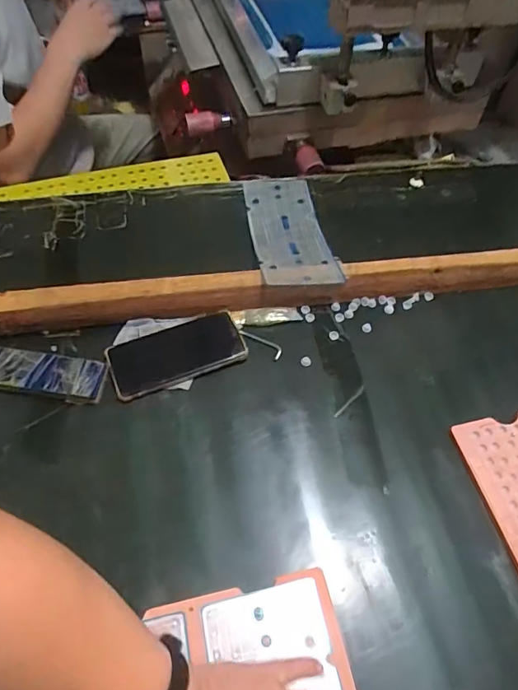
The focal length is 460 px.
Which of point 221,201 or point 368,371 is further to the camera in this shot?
point 221,201

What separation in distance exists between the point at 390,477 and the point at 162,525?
0.802ft

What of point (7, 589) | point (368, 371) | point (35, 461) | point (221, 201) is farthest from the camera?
point (221, 201)

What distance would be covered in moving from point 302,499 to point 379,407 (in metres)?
0.14

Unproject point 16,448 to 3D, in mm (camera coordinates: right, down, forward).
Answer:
(-268, 114, 516)

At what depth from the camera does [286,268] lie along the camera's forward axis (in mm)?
621

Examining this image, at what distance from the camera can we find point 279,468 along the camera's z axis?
1.601 ft

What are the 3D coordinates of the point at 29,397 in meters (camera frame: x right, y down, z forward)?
(-0.262, 0.060, 0.537)

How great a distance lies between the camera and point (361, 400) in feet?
1.77

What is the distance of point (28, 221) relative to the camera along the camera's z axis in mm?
708

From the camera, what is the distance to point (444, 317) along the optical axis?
617 mm

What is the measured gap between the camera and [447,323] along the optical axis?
0.61m

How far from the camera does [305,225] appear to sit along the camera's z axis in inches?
27.89

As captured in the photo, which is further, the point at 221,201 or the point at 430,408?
the point at 221,201

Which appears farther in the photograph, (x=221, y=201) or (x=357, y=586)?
(x=221, y=201)

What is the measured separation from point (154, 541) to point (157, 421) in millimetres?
125

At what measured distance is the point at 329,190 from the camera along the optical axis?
77.0cm

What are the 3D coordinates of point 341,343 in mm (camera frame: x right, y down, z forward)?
(106, -1, 593)

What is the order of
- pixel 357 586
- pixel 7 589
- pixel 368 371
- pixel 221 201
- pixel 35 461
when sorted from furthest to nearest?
pixel 221 201
pixel 368 371
pixel 35 461
pixel 357 586
pixel 7 589

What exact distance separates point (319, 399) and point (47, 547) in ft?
1.09

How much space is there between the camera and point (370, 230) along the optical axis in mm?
745

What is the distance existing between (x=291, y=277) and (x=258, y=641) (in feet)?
1.32

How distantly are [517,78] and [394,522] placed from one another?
2.873ft
